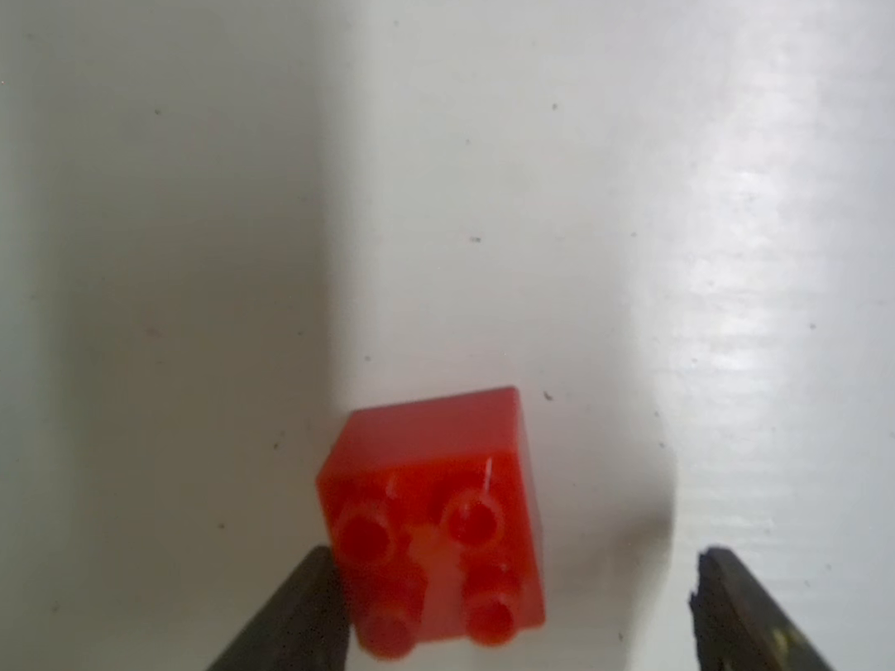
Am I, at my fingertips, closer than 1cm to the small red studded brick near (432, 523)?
no

